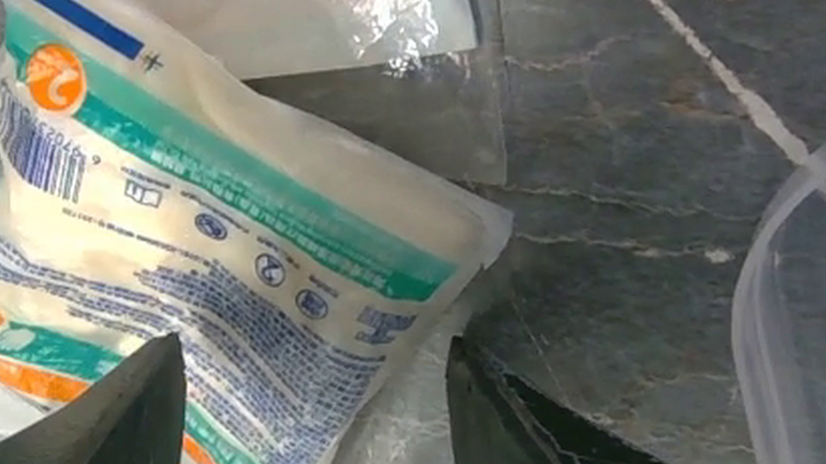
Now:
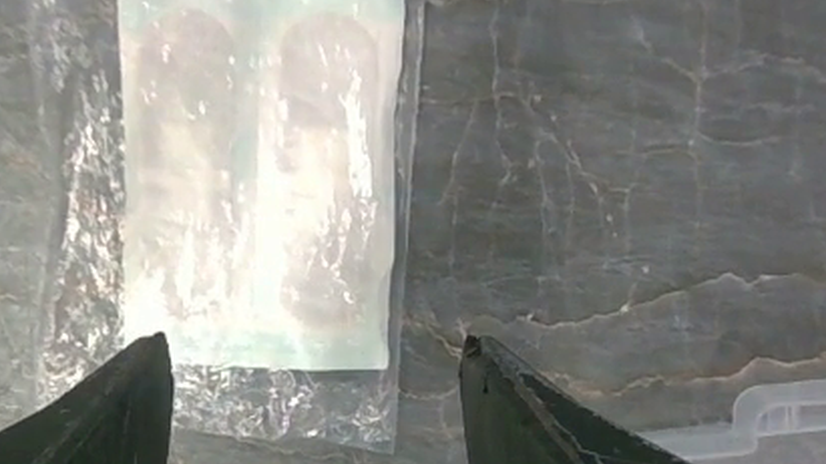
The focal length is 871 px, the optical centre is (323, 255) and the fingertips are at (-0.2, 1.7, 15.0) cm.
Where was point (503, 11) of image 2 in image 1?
out of view
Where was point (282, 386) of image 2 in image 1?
[336, 88]
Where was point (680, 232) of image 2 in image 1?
out of view
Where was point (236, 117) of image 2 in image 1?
out of view
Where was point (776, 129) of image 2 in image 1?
out of view
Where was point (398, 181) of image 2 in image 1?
out of view
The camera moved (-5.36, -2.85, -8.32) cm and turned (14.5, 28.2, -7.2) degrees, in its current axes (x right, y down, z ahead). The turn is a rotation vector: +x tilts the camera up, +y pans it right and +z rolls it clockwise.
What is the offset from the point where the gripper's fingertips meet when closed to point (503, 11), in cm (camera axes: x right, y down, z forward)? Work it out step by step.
In image 1: out of view, so can't triangulate
Estimated depth ≈ 19.5 cm
Right of the camera = (x - centre x) * depth / focal length = (503 - 323) * 19.5 / 871 = 4.0 cm
Down from the camera = (y - centre y) * depth / focal length = (11 - 255) * 19.5 / 871 = -5.5 cm
Offset = (right, down, depth) - fingertips = (4.0, -5.5, 19.5) - (-0.2, 1.7, 15.0) = (4.2, -7.2, 4.5) cm
Would closing now pinch that exact spot? no
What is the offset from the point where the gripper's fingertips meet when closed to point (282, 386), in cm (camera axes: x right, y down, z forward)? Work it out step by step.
In image 1: (336, 88)
Lens distortion: small
Corrected for the turn = (336, 88) rotated by (-14.5, -28.2, 7.2) degrees = (-115, 282)
Disparity in x = -115 - 282 = -397 px
Pixels from centre = -115 - 323 = -438 px
Depth = (focal length * move right - pixels from centre * move ahead) / disparity = (871 * (-5.36) - (-438) * (-8.32)) / (-397) = (-4668.56 - 3644.16) / (-397) = -8312.72 / (-397) = 20.9 cm
Right of the camera = (x - centre x) * depth / focal length = (282 - 323) * 20.9 / 871 = -1.0 cm
Down from the camera = (y - centre y) * depth / focal length = (386 - 255) * 20.9 / 871 = 3.1 cm
Offset = (right, down, depth) - fingertips = (-1.0, 3.1, 20.9) - (-0.2, 1.7, 15.0) = (-0.8, 1.4, 5.9) cm
Would closing now pinch that exact spot? no
